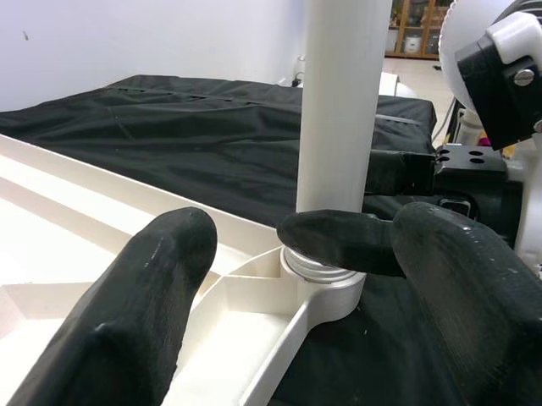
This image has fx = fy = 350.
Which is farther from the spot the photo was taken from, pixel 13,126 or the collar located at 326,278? pixel 13,126
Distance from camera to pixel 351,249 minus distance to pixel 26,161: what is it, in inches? -8.7 in
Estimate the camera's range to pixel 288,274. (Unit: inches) 7.8 in
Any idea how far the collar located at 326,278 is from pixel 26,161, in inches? 14.8 in
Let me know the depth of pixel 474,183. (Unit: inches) 6.3 in
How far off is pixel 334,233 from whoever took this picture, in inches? 6.5 in
